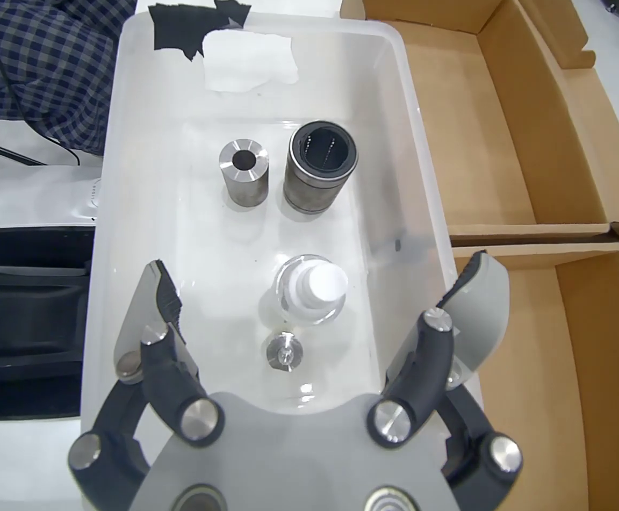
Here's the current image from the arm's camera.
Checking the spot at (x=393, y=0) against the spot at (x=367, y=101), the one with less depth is the spot at (x=367, y=101).
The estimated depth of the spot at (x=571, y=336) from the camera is twenty-six centimetres.
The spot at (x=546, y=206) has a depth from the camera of twenty-seven centimetres.
